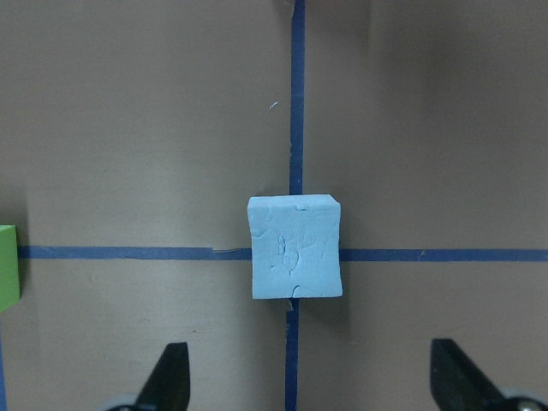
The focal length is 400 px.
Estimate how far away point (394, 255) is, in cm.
30.8
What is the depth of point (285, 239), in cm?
24.3
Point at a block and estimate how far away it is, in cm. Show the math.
Position in the image: (294, 229)
Edge pixels: (252, 247), (338, 245)
Size in pixels = sqrt((338 - 252)**2 + (247 - 245)**2) = 86 px
Actual size ~ 5.3 cm
Depth = focal length * actual size / size in pixels = 400 * 5.3 / 86 = 24.7 cm
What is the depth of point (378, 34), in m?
0.285
